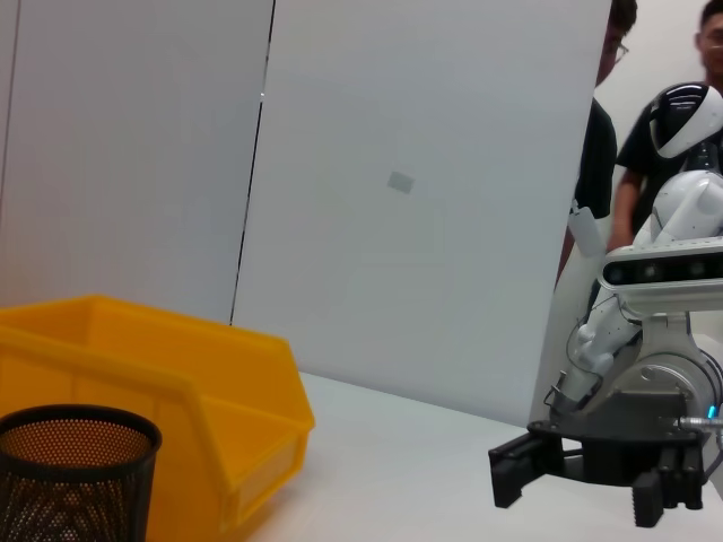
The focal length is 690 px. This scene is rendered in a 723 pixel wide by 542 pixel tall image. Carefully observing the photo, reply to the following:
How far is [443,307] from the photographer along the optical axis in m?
0.848

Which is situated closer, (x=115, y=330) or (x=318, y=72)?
(x=115, y=330)

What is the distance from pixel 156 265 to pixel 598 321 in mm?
1476

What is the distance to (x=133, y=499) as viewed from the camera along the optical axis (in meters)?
0.341

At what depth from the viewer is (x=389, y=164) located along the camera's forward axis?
2.789ft

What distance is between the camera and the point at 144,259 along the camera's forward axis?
710 millimetres

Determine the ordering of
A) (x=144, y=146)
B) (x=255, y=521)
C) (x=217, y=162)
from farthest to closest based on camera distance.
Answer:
(x=217, y=162)
(x=144, y=146)
(x=255, y=521)

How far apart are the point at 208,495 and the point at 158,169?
38.5cm

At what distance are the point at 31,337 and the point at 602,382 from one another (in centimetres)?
176.3

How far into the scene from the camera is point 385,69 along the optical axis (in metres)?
0.841

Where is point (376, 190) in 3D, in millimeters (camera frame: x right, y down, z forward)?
(29, -105, 857)

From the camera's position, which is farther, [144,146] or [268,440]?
[144,146]

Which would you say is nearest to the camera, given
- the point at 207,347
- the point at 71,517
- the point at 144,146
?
the point at 71,517

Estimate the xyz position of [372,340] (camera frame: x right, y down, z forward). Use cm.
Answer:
(2.4, 8.5, 87.6)

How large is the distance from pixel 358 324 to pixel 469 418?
180 millimetres

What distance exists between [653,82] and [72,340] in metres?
2.493

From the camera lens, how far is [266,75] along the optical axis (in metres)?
0.881

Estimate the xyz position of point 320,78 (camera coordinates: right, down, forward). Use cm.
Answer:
(-4.2, -24.5, 86.3)

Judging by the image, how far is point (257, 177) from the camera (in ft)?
2.943

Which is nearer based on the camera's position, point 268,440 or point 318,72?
point 268,440

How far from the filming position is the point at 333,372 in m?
0.893

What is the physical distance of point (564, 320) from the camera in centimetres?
237.4

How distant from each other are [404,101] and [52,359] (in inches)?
21.13
